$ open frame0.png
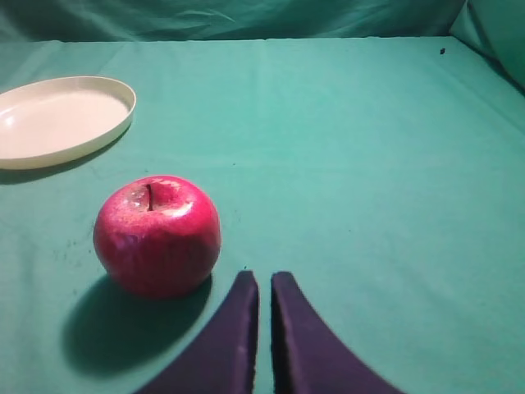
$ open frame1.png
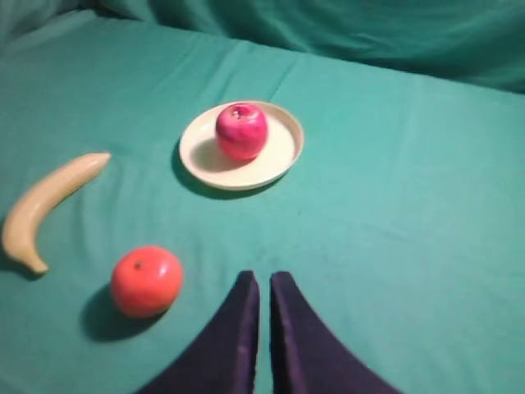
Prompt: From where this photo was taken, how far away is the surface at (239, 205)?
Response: roughly 554 mm

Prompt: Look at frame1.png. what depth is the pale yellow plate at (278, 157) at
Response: roughly 614 mm

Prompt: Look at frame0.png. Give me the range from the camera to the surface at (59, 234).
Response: roughly 318 mm

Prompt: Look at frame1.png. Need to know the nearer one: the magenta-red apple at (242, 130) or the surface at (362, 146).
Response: the magenta-red apple at (242, 130)

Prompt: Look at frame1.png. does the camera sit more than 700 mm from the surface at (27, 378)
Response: no

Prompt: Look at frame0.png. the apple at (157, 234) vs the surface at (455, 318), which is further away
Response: the surface at (455, 318)

